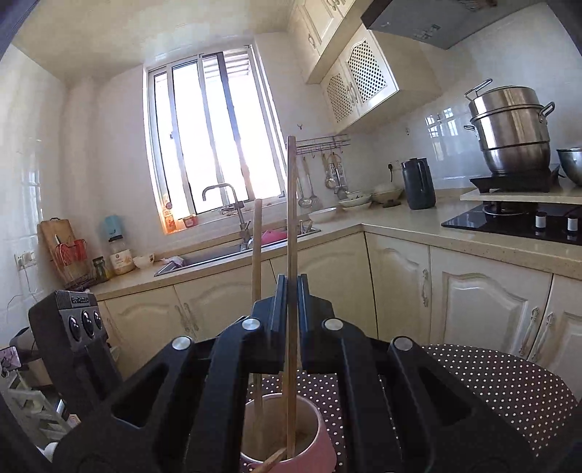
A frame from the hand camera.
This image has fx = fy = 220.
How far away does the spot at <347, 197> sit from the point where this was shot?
151.6 centimetres
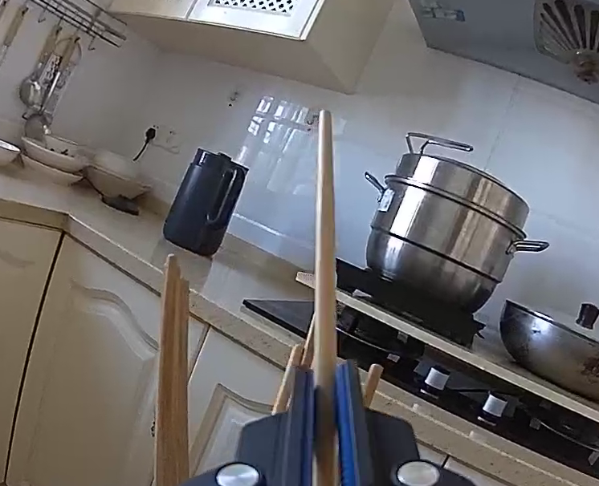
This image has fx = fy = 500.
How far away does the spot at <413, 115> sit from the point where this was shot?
126.8 centimetres
